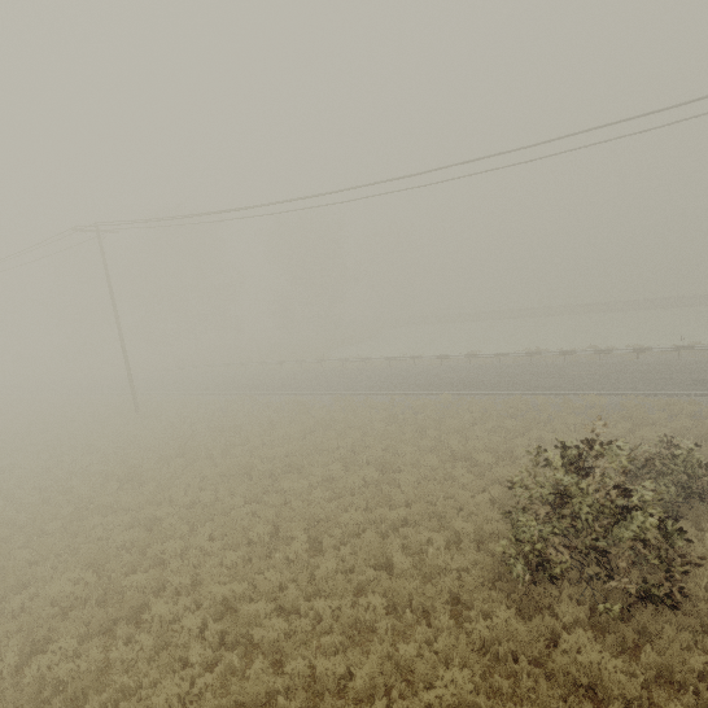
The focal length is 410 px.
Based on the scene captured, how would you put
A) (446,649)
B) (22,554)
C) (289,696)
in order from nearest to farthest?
(289,696) < (446,649) < (22,554)

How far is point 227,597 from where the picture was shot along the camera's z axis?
359 inches

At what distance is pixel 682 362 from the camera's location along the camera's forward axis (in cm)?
2443

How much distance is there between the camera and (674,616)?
26.2 feet

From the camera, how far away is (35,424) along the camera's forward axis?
2624 centimetres

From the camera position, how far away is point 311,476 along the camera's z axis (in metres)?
14.6

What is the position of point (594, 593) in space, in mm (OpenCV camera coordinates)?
(4865, 4867, 8644)

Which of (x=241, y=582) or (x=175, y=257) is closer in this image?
(x=241, y=582)

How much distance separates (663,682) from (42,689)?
1072 centimetres

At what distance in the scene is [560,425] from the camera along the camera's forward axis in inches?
672

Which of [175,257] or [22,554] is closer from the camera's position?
[22,554]

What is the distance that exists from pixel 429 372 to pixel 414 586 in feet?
67.1

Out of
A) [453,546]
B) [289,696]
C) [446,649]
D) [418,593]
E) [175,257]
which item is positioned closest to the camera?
[289,696]

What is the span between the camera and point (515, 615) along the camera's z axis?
852cm

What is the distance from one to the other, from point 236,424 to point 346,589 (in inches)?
513

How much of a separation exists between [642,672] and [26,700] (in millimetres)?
10676

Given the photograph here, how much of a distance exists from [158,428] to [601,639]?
21.8 meters

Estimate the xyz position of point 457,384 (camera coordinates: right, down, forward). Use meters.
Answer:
(6.05, 1.82, 24.91)

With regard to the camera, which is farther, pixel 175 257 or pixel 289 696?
pixel 175 257

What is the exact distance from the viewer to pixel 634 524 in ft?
25.3
